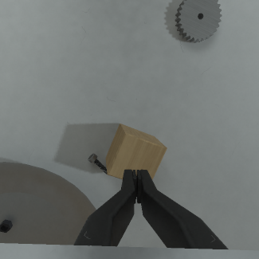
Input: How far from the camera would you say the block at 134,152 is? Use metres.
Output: 0.190 metres.
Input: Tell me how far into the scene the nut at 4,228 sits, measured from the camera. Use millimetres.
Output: 230 millimetres.
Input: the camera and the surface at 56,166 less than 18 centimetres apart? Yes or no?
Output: No.
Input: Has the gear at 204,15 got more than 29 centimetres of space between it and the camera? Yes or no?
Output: No.
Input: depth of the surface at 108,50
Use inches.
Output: 8.2 inches.
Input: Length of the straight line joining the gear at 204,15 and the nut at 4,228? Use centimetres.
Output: 35.2 centimetres.
